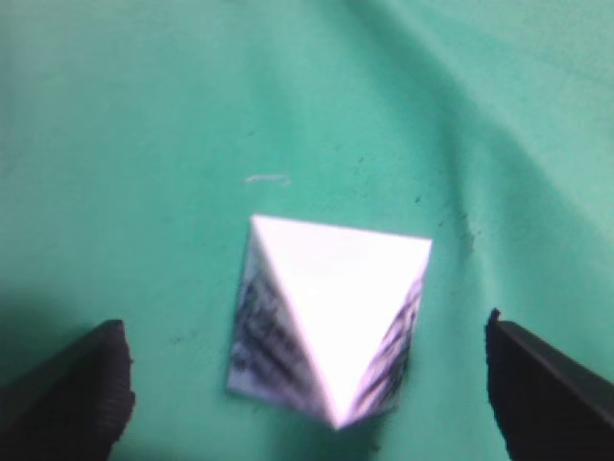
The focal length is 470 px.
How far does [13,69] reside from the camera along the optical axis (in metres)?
0.15

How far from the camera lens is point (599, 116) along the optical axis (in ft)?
0.50

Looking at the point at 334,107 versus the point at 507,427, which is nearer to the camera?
the point at 507,427

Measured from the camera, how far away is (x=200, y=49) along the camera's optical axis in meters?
0.15

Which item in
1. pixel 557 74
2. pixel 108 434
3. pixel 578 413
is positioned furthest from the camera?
pixel 557 74

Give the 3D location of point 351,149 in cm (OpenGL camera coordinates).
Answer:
(1.4, 2.1, -15.6)

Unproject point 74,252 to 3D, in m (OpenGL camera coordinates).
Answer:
(-0.080, -0.013, -0.161)

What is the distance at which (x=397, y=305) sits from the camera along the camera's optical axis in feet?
0.51

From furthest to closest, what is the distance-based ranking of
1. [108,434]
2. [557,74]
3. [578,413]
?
[557,74]
[108,434]
[578,413]

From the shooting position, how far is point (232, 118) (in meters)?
0.15

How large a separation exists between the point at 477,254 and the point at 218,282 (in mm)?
89

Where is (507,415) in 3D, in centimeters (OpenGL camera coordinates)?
(4.4, -4.5, -10.6)

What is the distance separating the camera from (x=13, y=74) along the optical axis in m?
0.15

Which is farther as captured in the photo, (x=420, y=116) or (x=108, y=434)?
(x=420, y=116)

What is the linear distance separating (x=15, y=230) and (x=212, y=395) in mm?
87

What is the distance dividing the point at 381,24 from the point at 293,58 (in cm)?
3.0

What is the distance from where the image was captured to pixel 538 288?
0.532ft

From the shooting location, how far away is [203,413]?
0.17 m

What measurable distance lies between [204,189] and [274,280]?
0.04m

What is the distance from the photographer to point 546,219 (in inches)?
6.24

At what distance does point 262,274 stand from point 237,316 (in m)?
0.02

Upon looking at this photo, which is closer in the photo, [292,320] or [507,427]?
[507,427]

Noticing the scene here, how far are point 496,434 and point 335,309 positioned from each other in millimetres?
78
